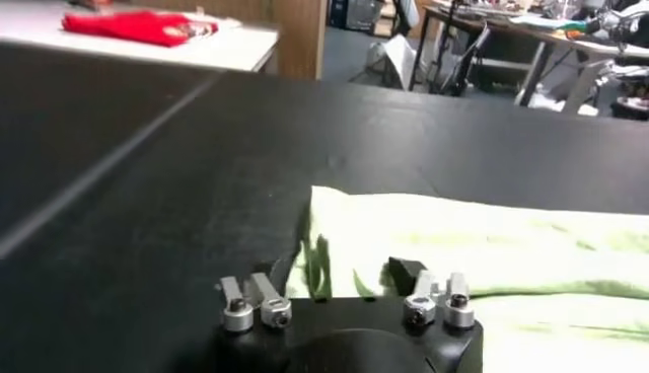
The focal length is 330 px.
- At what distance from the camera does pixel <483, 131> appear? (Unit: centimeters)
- 47.6 centimeters
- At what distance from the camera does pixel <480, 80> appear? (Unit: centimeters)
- 371.0 centimeters
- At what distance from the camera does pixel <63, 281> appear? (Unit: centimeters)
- 20.4 centimeters
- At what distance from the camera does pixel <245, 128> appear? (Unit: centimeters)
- 40.6 centimeters
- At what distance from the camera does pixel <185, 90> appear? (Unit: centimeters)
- 48.9 centimeters
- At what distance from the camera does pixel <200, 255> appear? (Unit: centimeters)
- 23.3 centimeters
